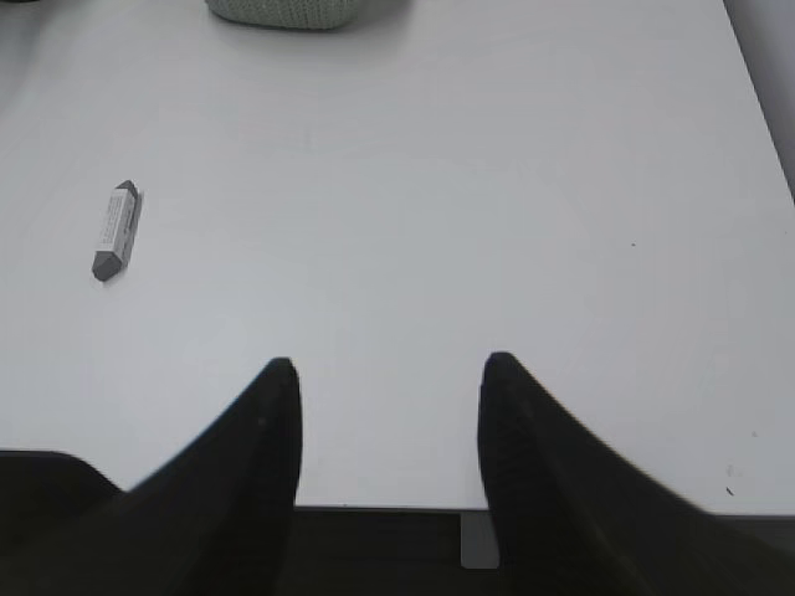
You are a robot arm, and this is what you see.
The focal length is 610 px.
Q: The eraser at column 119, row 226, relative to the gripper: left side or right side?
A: left
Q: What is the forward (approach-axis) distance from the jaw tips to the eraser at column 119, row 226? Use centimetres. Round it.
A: roughly 25 cm
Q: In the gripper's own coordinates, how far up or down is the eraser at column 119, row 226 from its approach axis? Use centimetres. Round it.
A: down: 5 cm
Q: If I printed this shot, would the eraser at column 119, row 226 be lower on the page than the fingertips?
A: no
